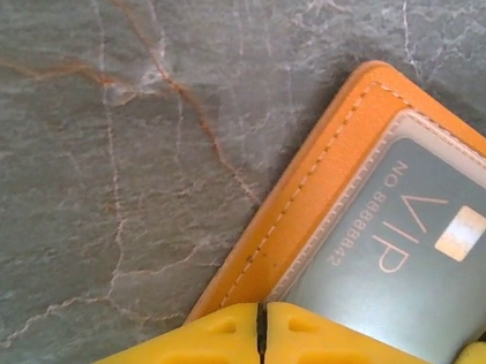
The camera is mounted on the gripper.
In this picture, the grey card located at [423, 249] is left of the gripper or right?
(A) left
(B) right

(B)

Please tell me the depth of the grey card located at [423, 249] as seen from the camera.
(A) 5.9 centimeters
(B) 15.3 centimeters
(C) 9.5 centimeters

(C)

